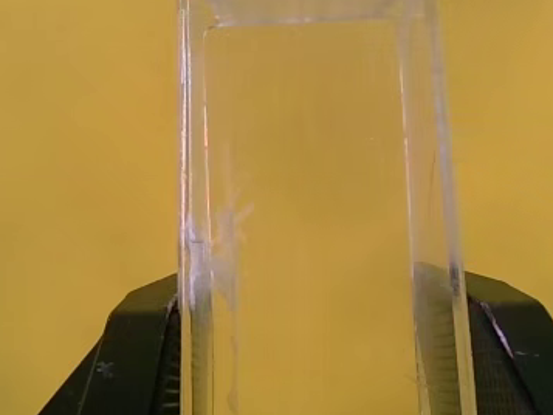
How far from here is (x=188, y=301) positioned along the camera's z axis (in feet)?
0.27

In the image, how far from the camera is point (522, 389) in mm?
66

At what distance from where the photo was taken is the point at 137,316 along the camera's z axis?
7.4cm

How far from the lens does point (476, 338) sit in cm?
7.8

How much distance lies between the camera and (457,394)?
7.8cm

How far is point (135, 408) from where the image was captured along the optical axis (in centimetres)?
6.3

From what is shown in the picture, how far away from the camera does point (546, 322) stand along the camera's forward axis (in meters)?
0.07

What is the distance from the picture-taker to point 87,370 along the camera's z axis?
0.219 ft

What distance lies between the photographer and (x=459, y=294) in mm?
83
